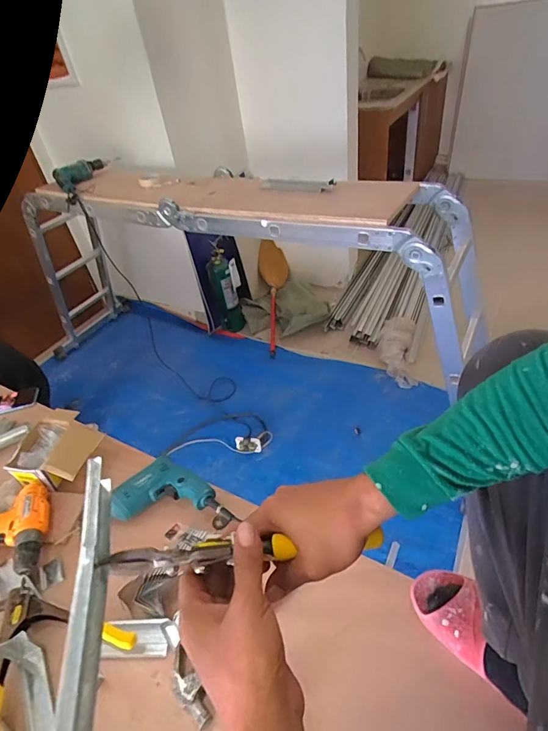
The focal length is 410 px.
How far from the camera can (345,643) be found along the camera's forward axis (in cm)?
63.8

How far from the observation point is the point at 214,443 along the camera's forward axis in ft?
6.07

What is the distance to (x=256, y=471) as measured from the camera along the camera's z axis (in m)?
1.76

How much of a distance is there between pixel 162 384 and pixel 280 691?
6.639 ft

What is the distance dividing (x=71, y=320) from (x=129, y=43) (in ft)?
4.99

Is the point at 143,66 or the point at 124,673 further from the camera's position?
the point at 143,66

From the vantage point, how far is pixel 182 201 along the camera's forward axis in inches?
63.54

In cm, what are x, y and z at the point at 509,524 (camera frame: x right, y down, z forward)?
(22.7, 15.4, 40.0)

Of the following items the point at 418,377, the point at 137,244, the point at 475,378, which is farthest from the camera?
the point at 137,244

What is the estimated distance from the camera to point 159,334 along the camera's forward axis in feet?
7.53

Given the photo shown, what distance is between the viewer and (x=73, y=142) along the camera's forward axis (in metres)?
2.02

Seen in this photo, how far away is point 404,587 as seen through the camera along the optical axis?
2.218 feet

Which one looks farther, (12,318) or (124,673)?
(12,318)

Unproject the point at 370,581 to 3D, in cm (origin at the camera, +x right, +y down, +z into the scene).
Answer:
(16.0, 35.8, 68.6)

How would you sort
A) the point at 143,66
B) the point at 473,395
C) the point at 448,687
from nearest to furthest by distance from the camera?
the point at 473,395 → the point at 448,687 → the point at 143,66

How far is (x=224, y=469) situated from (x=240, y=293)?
117.1 cm

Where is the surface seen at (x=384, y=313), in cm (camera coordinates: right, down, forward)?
(68.3, -32.2, 254.8)

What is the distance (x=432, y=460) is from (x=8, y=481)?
95.1 centimetres

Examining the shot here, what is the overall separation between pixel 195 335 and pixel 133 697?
2.01 meters

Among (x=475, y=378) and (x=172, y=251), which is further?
(x=172, y=251)

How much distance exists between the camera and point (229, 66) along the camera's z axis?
234.3cm

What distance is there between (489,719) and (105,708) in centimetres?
53.8

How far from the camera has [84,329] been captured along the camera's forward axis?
266.0 cm
